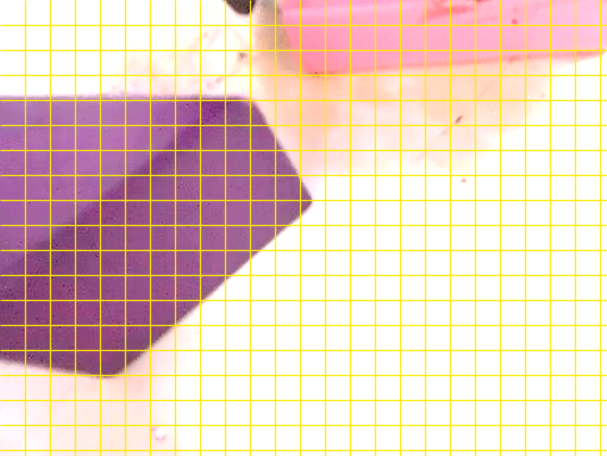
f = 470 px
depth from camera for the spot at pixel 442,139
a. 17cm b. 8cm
b. 8cm

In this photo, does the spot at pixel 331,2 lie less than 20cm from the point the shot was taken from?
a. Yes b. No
a. Yes

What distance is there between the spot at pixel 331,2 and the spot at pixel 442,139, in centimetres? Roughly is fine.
3cm

